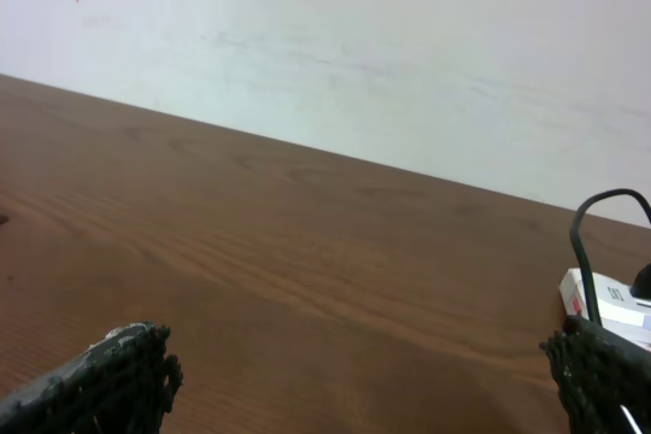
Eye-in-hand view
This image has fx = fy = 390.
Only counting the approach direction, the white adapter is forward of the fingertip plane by 17.5 centimeters.
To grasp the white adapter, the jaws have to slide right.
